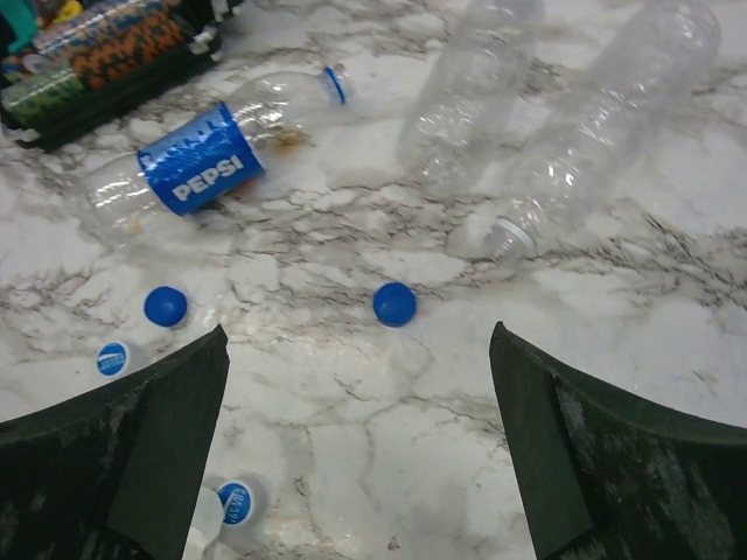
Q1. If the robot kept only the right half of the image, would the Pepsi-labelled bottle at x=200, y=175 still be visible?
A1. no

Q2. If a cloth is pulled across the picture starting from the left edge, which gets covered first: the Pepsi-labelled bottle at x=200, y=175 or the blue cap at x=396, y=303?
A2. the Pepsi-labelled bottle

